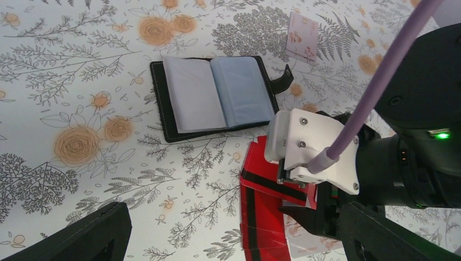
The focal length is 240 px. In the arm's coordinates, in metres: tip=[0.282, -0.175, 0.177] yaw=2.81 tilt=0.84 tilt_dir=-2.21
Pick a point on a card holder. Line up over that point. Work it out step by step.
Card holder: pixel (277, 85)
Going straight down, the gripper lands at: (184, 216)
Offset right in the picture ≈ 0.119 m
Offset up in the picture ≈ 0.176 m
Picture right, in the arm's axes = (cos(yaw), sin(yaw)) = (cos(2.81), sin(2.81)) = (-0.946, 0.326)
Picture up, in the arm's axes = (-sin(yaw), cos(yaw)) = (-0.326, -0.946)
Move = offset right × picture right + offset up × picture up = 0.119 × (-0.946, 0.326) + 0.176 × (-0.326, -0.946) = (-0.170, -0.128) m
New position = tip + move = (0.282, -0.175) + (-0.170, -0.128) = (0.112, -0.303) m
Distance to move = √((-0.170)² + (-0.128)²) = 0.213 m
Lined up before moving (within 0.02 m)? 0.213 ≥ 0.02, so no
